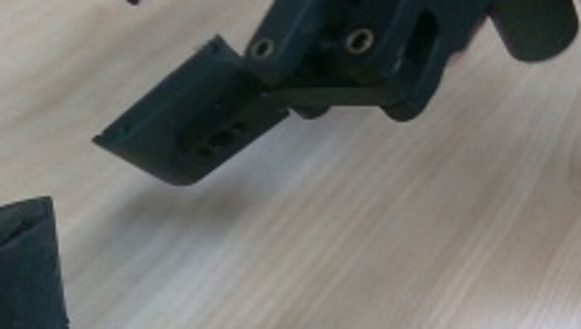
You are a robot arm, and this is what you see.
Q1. Along the viewing direction, how far away is point column 550, row 256 in centimetres?
A1. 23.4 centimeters

Q2. Along the viewing direction, how far away is point column 274, row 144 in centimetres?
A2. 25.0 centimeters

Q3. Along the viewing direction, how far away is point column 49, row 258 in centimetres?
A3. 8.1 centimeters

Q4. Along the viewing direction, how far away is point column 370, row 72 in centimetres?
A4. 10.9 centimeters

Q5. Along the viewing direction, how far away is point column 359, row 163 in centimetres?
A5. 24.9 centimeters

Q6. Along the viewing direction, how far away is point column 436, row 49 in centimetres?
A6. 11.7 centimeters

Q7. What is the distance between the camera and point column 78, row 271 in centimetres?
A7. 20.7 centimeters

Q8. Please compute the straight-line distance between point column 370, row 72 and point column 49, row 258. Use centimetres.
A8. 6.4 centimeters

